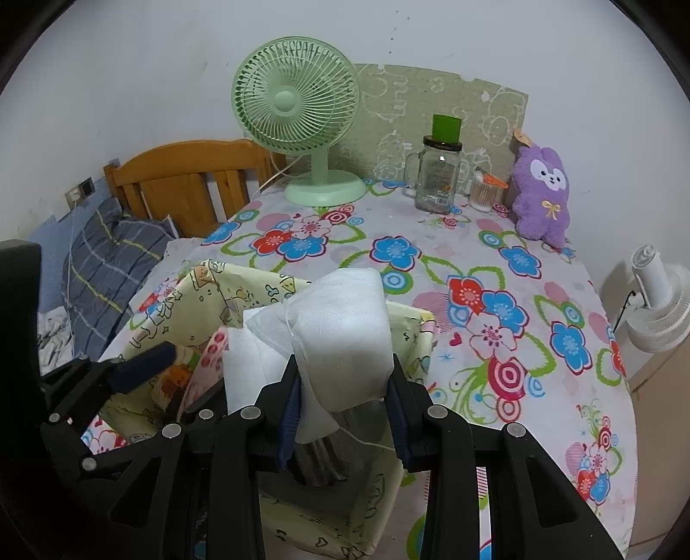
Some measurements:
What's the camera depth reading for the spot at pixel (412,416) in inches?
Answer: 3.0
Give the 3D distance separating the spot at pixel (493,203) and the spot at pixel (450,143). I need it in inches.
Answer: 7.1
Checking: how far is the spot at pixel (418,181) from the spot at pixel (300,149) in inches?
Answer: 8.7
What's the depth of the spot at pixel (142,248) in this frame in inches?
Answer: 27.7
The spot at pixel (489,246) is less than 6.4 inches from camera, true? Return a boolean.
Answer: False
